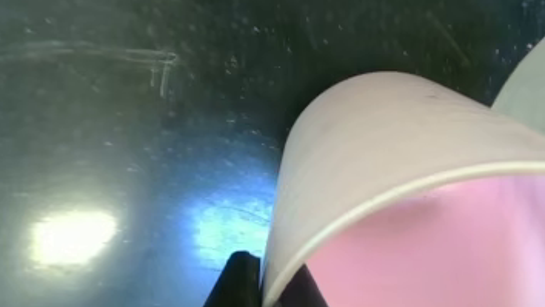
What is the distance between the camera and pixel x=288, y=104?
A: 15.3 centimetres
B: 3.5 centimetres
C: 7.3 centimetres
A

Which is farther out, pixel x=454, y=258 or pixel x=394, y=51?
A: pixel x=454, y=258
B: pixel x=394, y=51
B

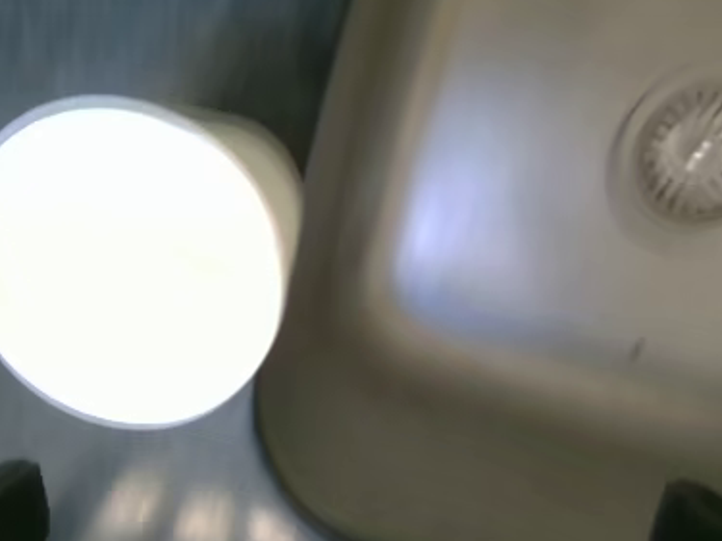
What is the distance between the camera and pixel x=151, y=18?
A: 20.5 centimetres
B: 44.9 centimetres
A

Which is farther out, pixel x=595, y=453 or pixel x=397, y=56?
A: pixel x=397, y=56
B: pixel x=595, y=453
B

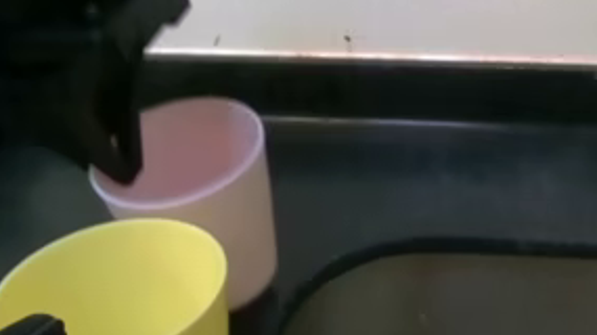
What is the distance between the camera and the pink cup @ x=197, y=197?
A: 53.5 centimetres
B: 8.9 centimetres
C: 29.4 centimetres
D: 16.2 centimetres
C

